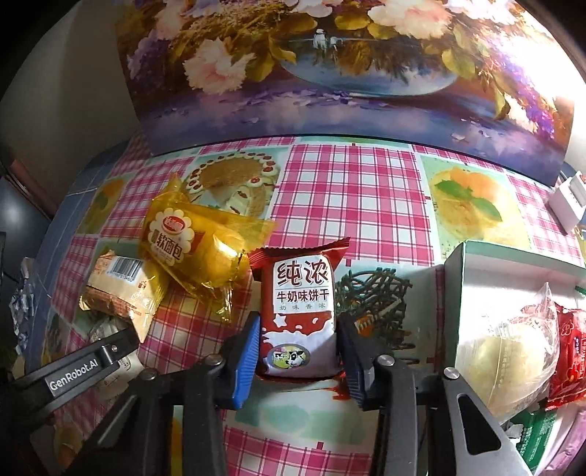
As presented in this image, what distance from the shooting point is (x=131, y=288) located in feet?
0.415

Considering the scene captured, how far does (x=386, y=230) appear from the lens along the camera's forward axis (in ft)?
0.492

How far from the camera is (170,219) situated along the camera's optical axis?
0.124 meters

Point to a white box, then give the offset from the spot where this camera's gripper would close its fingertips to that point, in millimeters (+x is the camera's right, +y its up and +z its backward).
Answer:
(454, 293), offset (86, 17, 28)

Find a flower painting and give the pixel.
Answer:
[348, 73]

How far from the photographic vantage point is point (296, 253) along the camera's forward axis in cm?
12.1

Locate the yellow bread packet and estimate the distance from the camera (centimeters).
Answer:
(194, 249), 11.9 centimeters

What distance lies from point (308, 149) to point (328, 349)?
17.9 centimetres

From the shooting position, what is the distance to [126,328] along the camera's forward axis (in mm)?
131

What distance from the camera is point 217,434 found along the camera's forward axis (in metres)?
0.044

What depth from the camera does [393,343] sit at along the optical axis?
0.118 m

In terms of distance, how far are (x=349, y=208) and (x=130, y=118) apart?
493mm

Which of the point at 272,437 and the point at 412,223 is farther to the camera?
the point at 412,223

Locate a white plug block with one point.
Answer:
(568, 201)

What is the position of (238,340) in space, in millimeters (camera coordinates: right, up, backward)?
(-25, -36, -90)

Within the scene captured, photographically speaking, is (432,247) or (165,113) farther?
(165,113)

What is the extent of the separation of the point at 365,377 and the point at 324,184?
0.150 metres

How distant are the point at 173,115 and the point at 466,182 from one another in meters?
0.340

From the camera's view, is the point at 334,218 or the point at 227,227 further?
the point at 334,218

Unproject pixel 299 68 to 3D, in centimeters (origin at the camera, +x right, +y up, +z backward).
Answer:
(0.2, 17.8, -15.6)

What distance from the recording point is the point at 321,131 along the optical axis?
0.205 meters

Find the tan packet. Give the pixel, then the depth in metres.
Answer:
[121,289], 0.124 metres
